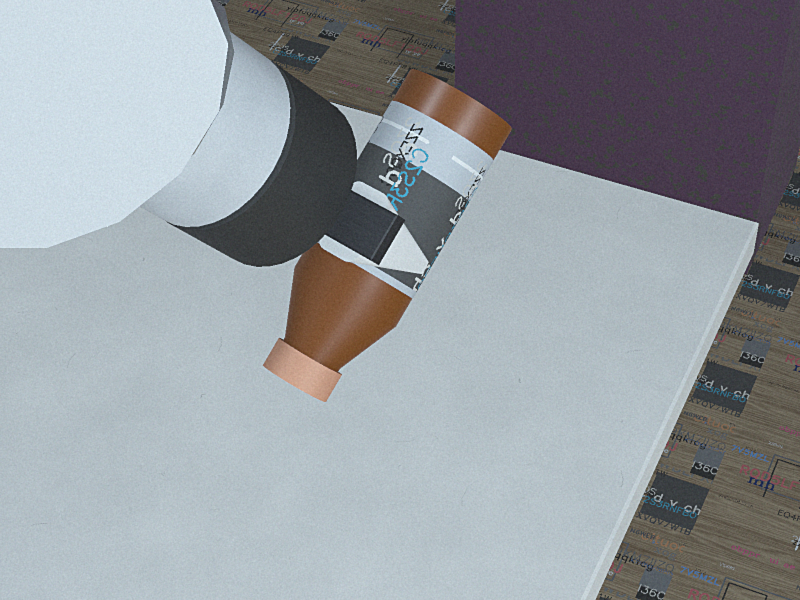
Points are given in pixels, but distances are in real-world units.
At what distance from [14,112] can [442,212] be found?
0.777ft

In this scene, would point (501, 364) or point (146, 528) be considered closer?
point (146, 528)

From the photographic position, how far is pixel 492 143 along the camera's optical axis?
2.356ft

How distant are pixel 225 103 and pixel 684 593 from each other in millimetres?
1476

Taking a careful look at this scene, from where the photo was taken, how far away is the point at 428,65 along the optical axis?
8.668 feet

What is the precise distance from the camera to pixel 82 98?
52.5 cm

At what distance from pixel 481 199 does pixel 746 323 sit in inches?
45.94

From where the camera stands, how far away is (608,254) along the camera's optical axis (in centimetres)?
112.7

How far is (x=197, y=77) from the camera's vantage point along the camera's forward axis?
1.773 feet

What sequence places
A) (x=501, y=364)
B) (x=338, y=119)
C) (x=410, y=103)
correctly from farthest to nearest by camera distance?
(x=501, y=364) → (x=410, y=103) → (x=338, y=119)

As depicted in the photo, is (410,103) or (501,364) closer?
(410,103)

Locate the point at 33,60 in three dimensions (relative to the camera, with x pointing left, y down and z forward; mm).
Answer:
(104, -68, 507)

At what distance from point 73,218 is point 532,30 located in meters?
1.696

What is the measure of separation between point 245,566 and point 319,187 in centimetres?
37.0

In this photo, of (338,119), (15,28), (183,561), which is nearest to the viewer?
(15,28)

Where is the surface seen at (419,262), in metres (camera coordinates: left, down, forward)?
(-0.008, -0.015, 0.704)

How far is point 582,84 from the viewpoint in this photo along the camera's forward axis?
2.223m

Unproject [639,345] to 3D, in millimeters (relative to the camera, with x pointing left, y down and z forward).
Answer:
(-144, 27, 1072)

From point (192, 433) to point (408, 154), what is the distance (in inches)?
14.46

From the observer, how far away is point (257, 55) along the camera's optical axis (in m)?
0.627

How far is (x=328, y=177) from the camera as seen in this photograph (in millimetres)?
646

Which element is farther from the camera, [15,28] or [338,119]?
[338,119]

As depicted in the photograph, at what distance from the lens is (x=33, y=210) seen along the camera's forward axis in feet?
1.781
